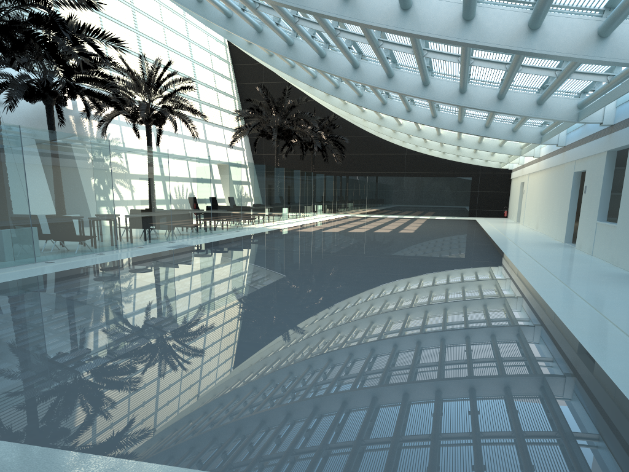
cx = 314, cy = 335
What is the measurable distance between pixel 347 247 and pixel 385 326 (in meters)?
9.45

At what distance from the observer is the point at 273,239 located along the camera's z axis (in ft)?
58.9

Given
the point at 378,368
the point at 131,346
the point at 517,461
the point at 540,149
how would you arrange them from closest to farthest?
1. the point at 517,461
2. the point at 378,368
3. the point at 131,346
4. the point at 540,149

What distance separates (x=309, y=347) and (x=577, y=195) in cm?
1534

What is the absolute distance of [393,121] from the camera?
25.6 meters

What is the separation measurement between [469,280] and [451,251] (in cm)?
528

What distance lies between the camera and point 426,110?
1959cm

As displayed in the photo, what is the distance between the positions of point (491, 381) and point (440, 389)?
1.76 ft

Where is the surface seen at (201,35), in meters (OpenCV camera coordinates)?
(-7.28, -19.36, 34.60)

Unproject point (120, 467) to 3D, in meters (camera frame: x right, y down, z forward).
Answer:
(-1.10, 0.75, 3.04)

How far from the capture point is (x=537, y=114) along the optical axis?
13.4 metres

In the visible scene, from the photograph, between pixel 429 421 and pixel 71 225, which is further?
pixel 71 225

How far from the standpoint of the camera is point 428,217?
36.3 metres

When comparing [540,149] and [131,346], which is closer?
[131,346]

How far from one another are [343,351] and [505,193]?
35431 mm

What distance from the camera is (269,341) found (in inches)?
224

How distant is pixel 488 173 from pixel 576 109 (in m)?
24.9

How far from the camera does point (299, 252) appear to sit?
14.2m

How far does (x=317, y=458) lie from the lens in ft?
10.5

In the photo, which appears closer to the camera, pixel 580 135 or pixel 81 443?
pixel 81 443

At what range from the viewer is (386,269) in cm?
1123

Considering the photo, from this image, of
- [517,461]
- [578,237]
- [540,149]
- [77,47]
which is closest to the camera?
[517,461]

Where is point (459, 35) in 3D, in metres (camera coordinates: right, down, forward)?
(2.19, -4.54, 8.09)
